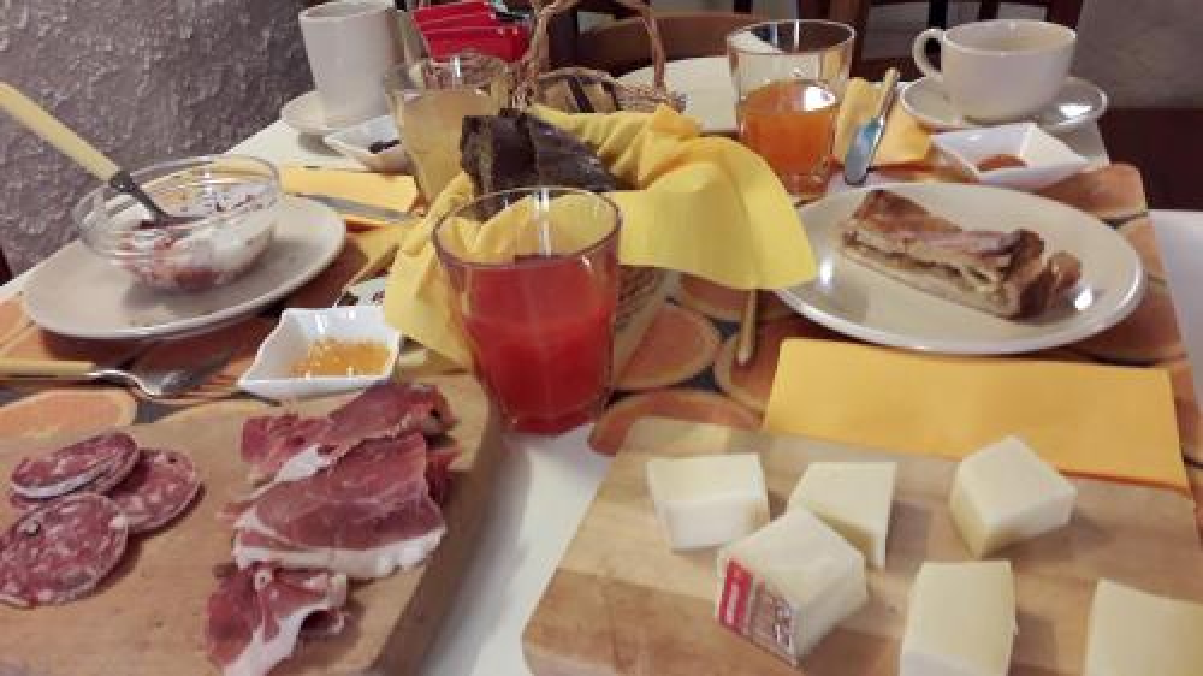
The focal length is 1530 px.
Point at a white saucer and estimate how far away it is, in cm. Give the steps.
Pixel: (167, 313)
Edge pixels: (30, 316), (340, 248)
Span in the image = sqrt((340 - 30)**2 + (316 - 248)**2) = 317 px
Physical span ~ 17.6 cm
Distance from the camera = focal length * physical span / span in the image = 1530 * 17.6 / 317 = 84.9 cm
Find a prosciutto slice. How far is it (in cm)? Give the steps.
Pixel: (347, 513)
Edge pixels: (234, 544), (429, 494)
Span in the image = sqrt((429 - 234)**2 + (544 - 494)**2) = 201 px
Physical span ~ 8.2 cm
Distance from the camera = focal length * physical span / span in the image = 1530 * 8.2 / 201 = 62.4 cm
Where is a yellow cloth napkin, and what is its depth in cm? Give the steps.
Pixel: (660, 220)
Edge pixels: (390, 273), (780, 186)
Span in the image = sqrt((780 - 390)**2 + (273 - 186)**2) = 400 px
Physical span ~ 19.8 cm
Distance from the camera = focal length * physical span / span in the image = 1530 * 19.8 / 400 = 75.7 cm
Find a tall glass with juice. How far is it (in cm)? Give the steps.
Pixel: (537, 299)
Edge pixels: (520, 191), (556, 431)
Span in the image = sqrt((556 - 520)**2 + (431 - 191)**2) = 243 px
Physical span ~ 11.2 cm
Distance from the camera = focal length * physical span / span in the image = 1530 * 11.2 / 243 = 70.5 cm
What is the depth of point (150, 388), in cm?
77.3
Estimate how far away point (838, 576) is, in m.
0.584
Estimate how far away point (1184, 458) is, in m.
0.659
